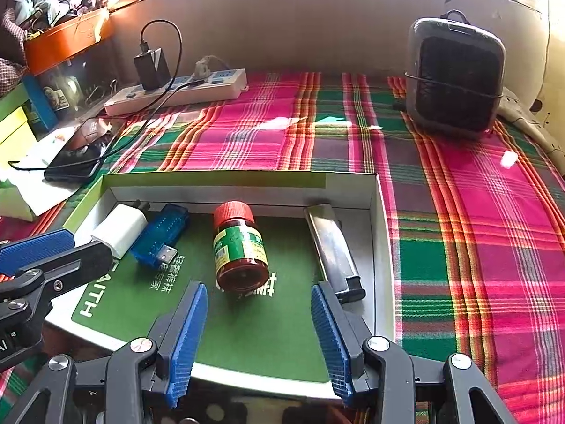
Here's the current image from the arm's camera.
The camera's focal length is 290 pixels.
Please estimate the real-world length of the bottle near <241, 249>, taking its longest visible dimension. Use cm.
6.2 cm.
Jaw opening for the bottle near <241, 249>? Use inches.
1.2 in.
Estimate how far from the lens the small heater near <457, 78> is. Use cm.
22.5 cm.
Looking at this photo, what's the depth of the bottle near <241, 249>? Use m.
0.165 m.
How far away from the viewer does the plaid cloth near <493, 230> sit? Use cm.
17.9 cm.
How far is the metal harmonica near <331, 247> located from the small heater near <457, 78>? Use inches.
9.4 in.
